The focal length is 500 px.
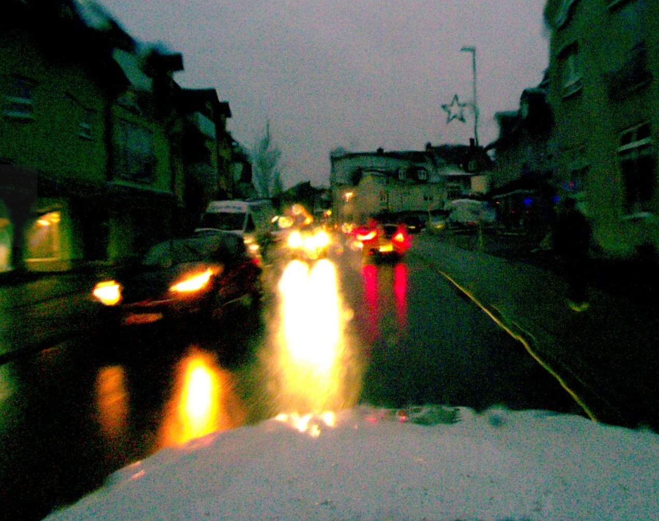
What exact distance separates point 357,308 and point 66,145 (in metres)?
12.7

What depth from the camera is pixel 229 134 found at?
38.8 m

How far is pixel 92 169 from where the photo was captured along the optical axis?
18.7 metres

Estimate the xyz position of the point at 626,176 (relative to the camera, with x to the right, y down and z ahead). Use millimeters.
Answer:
(8251, -2258, 12629)

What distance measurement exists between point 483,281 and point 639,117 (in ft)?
19.1

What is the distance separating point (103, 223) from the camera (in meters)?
20.5

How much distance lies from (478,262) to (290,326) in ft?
33.1

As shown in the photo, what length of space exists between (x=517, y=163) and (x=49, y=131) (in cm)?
2717

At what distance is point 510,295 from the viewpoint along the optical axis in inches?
363

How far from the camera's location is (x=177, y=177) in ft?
92.6

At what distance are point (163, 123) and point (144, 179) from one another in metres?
3.57

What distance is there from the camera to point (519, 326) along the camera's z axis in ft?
21.9

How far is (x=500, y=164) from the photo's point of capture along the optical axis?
3759cm

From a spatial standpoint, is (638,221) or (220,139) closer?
(638,221)

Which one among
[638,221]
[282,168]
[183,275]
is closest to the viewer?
[183,275]

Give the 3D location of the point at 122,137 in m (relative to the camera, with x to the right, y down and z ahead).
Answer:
(-7.75, -4.76, 20.86)

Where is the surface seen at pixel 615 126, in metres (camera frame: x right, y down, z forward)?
(7.93, -3.60, 12.51)

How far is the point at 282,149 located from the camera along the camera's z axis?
3221cm

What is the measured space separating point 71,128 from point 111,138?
2195 millimetres

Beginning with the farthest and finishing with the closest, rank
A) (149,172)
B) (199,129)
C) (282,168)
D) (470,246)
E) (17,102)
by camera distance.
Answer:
(282,168) > (199,129) > (470,246) > (149,172) > (17,102)

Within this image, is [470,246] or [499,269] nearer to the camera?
[499,269]

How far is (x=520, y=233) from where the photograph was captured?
29301 millimetres

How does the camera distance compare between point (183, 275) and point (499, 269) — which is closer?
point (183, 275)
